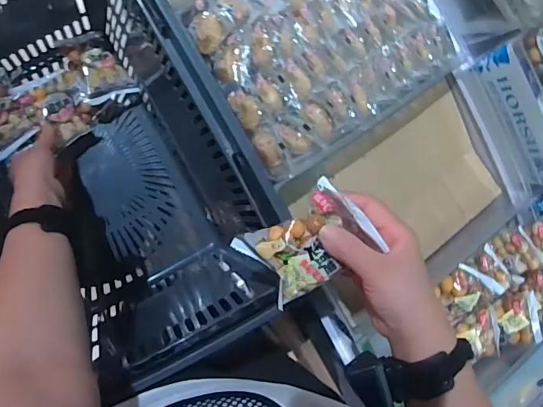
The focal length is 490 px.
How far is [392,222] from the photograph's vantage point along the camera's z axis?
41.2 cm

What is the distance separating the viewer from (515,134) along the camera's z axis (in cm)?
55.1

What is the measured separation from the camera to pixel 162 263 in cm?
69.3

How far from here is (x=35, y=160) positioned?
491mm

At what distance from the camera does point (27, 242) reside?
0.40 m

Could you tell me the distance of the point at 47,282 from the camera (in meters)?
0.38

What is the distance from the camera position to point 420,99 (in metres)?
0.58

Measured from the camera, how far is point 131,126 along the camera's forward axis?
668 mm
